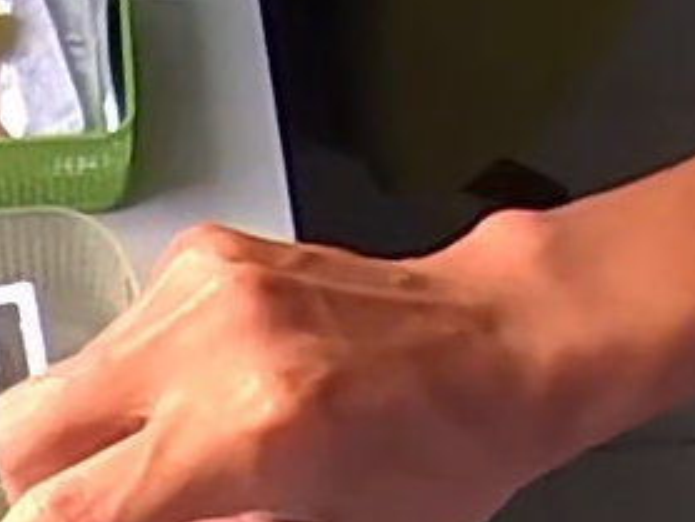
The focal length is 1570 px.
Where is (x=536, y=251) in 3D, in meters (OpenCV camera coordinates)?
(0.043, -0.002, 0.367)

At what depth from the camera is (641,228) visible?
37.5cm

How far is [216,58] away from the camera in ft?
2.60

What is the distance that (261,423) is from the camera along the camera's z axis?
29.0cm

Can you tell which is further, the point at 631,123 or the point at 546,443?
the point at 631,123

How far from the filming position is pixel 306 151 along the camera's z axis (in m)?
1.46

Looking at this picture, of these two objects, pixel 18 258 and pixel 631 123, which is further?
pixel 631 123

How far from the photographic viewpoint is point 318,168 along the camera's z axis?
1.48 m

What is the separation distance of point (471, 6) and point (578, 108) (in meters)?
0.20

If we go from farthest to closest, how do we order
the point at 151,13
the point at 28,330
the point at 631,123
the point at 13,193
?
1. the point at 631,123
2. the point at 151,13
3. the point at 13,193
4. the point at 28,330

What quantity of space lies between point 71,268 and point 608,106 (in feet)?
3.32

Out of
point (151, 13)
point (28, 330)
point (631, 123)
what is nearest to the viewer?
point (28, 330)

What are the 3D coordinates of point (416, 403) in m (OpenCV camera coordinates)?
(0.013, 0.028, 0.319)

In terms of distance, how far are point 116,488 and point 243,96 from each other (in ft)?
1.70

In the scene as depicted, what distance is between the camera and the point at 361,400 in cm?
30.6

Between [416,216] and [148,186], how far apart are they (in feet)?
2.64

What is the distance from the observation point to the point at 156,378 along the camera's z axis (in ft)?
0.99

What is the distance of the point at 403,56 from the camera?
1.40m

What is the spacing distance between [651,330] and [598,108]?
1.21 m

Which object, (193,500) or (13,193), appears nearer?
(193,500)

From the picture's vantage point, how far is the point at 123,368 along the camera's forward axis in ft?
1.00

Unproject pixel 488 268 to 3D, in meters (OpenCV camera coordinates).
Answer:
(0.032, 0.002, 0.362)
